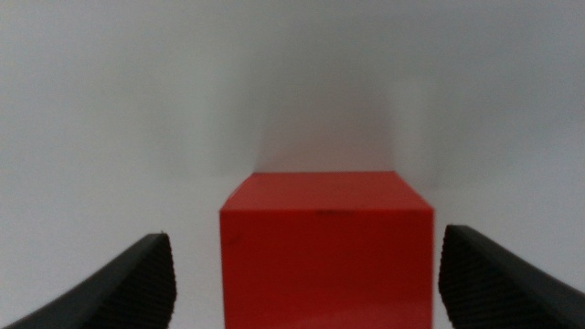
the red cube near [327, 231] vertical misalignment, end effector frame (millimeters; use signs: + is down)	-21
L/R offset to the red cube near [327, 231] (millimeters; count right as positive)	+3
